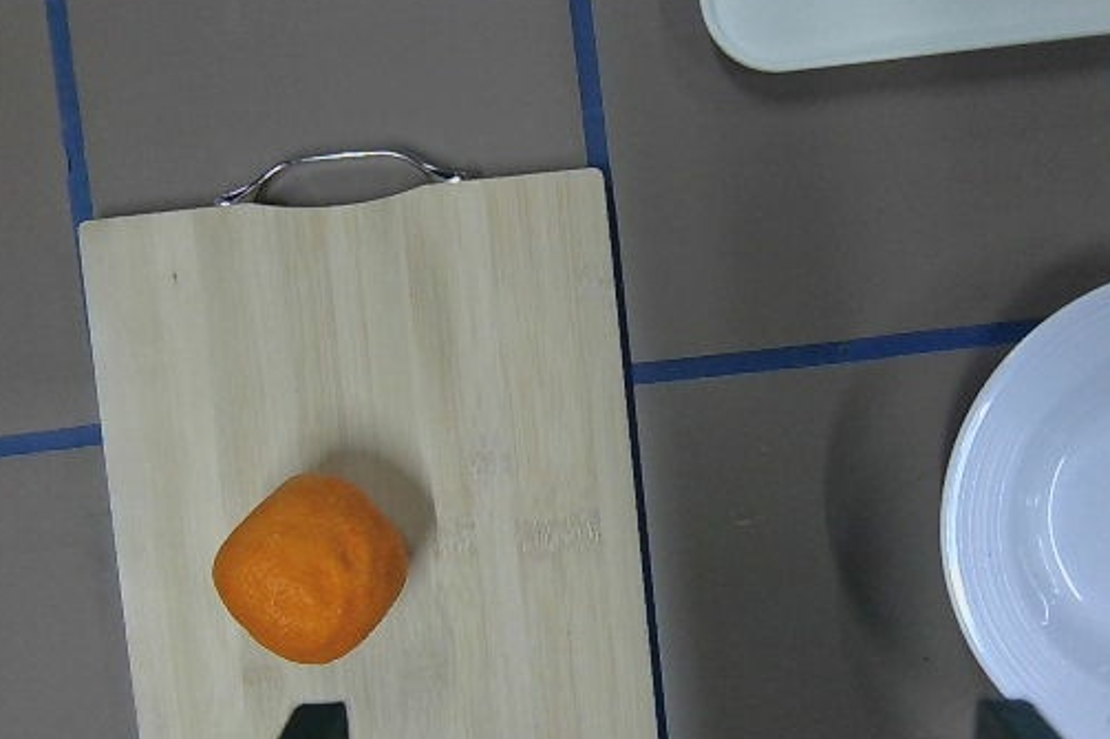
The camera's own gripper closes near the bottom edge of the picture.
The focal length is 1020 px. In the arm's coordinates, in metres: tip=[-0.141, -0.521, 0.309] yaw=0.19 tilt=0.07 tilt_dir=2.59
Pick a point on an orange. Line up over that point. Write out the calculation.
Orange: pixel (312, 568)
Spot straight below the gripper: (635, 445)
Offset right in the picture ≈ -0.131 m
Offset up in the picture ≈ -0.040 m
Picture right, in the arm's axes = (cos(yaw), sin(yaw)) = (cos(0.19), sin(0.19)) = (0.982, 0.189)
Picture up, in the arm's axes = (-sin(yaw), cos(yaw)) = (-0.189, 0.982)
Move = offset right × picture right + offset up × picture up = -0.131 × (0.982, 0.189) + (-0.040) × (-0.189, 0.982) = (-0.121, -0.064) m
New position = tip + move = (-0.141, -0.521) + (-0.121, -0.064) = (-0.262, -0.585) m
Distance to move = √((-0.121)² + (-0.064)²) = 0.137 m
Lined up already (within 0.02 m)? 0.137 ≥ 0.02, so no
